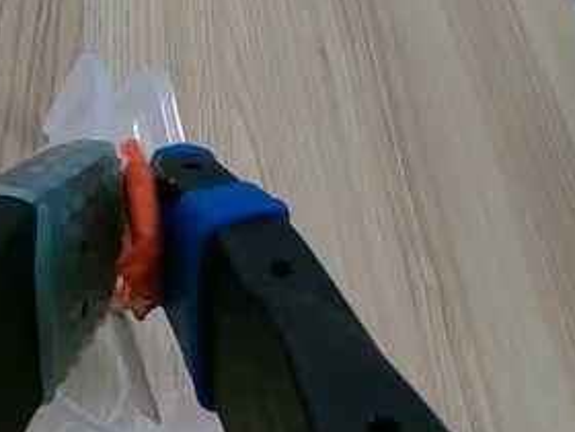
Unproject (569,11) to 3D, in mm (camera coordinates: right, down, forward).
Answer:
(212, -154, 616)

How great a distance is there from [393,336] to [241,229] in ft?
0.920

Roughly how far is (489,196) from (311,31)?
133 millimetres

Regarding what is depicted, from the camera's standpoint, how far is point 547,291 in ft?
1.440

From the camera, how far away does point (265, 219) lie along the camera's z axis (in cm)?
10.1

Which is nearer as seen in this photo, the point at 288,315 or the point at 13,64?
the point at 288,315

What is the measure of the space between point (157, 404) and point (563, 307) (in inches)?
9.51

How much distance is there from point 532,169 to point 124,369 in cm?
29.3

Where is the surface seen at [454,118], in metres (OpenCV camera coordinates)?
(0.096, -0.057, 0.473)

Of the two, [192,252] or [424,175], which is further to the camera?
[424,175]

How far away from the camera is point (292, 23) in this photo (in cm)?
44.1

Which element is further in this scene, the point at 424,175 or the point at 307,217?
the point at 424,175

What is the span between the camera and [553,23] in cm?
59.0

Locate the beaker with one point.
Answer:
[105, 103]

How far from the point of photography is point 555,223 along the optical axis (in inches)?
18.57

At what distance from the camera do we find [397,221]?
407 mm

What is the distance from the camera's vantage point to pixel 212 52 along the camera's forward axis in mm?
398

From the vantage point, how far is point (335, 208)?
38.9 centimetres
